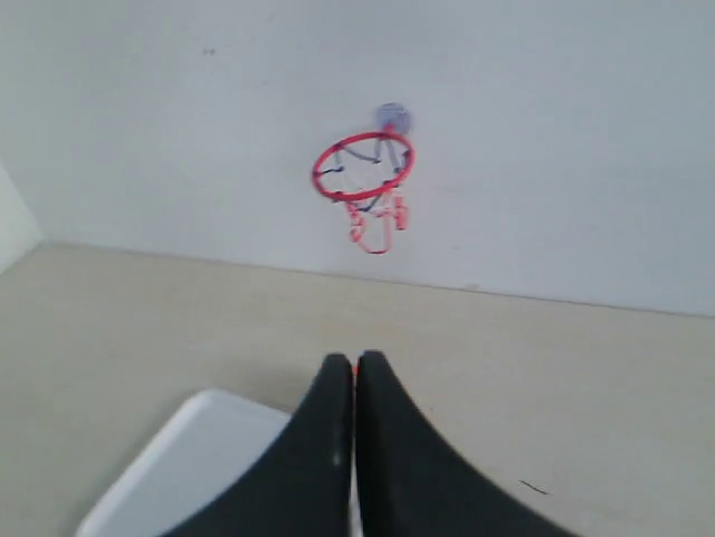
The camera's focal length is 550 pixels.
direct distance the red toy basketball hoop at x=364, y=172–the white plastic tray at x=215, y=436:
33.6 cm
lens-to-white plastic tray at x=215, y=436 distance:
59.8 cm
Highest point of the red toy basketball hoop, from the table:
25.1 cm
